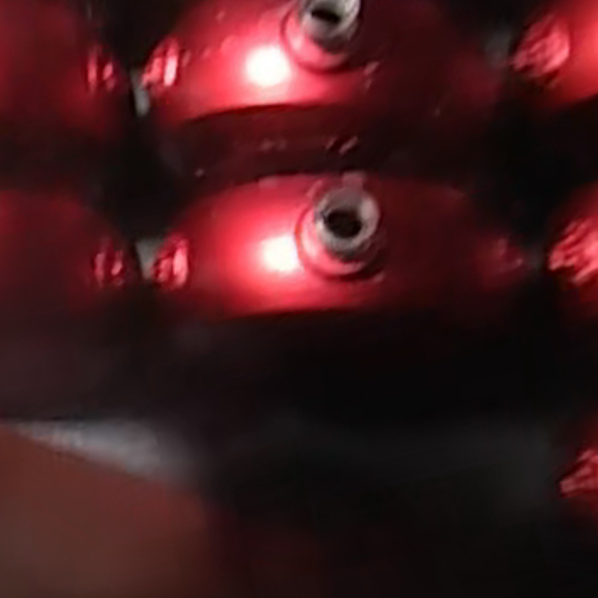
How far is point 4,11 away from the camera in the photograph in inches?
19.74

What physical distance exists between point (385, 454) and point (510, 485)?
5.6 centimetres

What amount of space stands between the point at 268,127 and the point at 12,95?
0.098 m

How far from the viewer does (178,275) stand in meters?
0.496

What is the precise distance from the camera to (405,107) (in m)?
0.487

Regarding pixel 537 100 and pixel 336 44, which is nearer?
pixel 336 44

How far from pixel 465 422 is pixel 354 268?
143 mm

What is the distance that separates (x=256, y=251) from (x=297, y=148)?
0.155 ft

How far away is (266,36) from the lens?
49.7 cm

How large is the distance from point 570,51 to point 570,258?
8.1 cm

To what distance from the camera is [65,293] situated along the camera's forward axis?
487 mm

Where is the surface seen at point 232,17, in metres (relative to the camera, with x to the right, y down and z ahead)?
(-0.025, -0.106, 0.493)

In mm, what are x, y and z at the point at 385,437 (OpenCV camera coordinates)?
(37, 61, 581)

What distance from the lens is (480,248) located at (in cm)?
49.5

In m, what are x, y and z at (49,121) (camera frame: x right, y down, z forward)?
(-0.098, -0.070, 0.509)

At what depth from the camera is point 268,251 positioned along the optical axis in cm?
49.2

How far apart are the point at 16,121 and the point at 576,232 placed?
21.6 centimetres

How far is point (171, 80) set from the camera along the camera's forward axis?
0.515 metres

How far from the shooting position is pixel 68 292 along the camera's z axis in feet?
1.599
